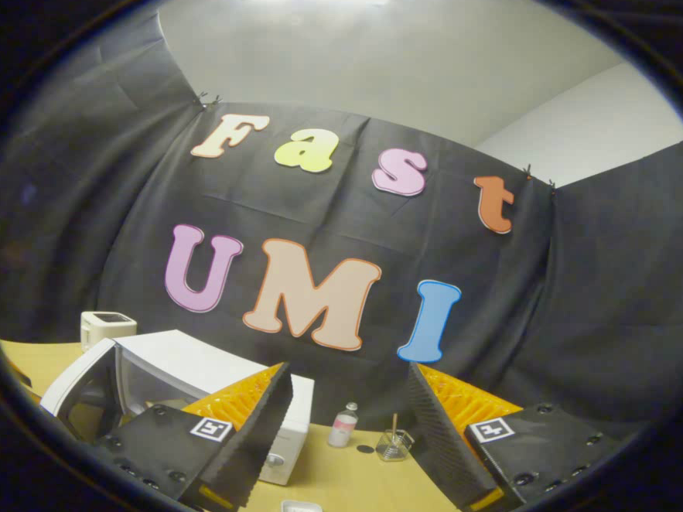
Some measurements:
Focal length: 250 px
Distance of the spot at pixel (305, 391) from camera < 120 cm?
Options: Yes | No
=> Yes
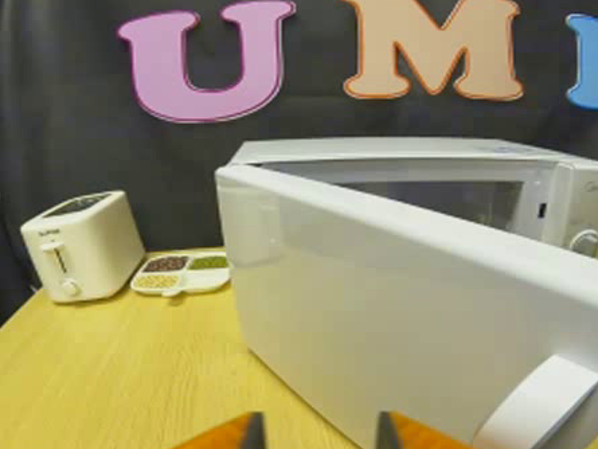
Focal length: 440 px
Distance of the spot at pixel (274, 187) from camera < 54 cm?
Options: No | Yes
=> Yes
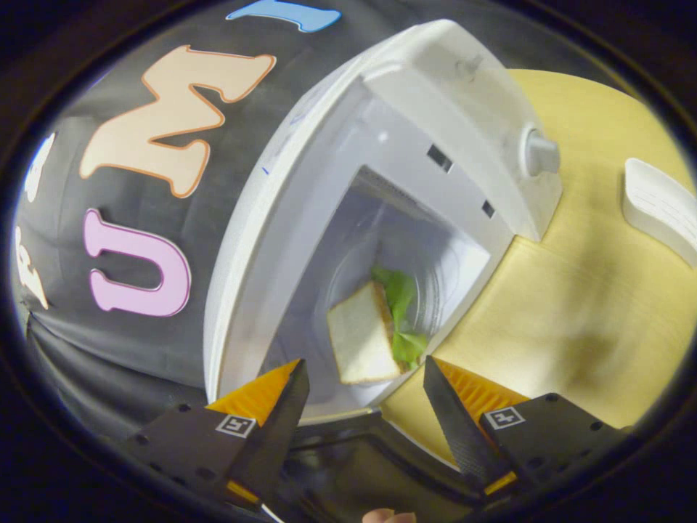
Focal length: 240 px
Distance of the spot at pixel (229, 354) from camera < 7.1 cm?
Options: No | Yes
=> No
